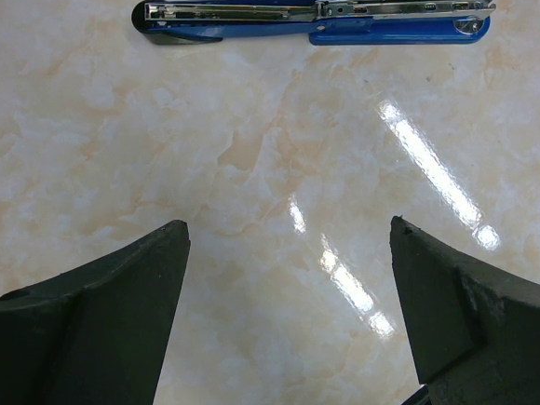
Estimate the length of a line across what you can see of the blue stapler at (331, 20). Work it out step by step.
True size ≈ 27.7 cm
Edge pixels: (135, 26), (489, 16)
Size in pixels = √((489 - 135)² + (26 - 16)²) = 354 px
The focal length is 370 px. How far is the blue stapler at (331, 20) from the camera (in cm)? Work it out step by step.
Distance = focal length × true size / size in pixels = 370 × 27.7 / 354 = 29.0 cm
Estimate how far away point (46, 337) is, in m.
0.064
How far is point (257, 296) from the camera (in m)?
0.293
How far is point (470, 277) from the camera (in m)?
0.085
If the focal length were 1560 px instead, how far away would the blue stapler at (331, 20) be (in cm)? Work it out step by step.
Distance = focal length × true size / size in pixels = 1560 × 27.7 / 354 = 122.1 cm
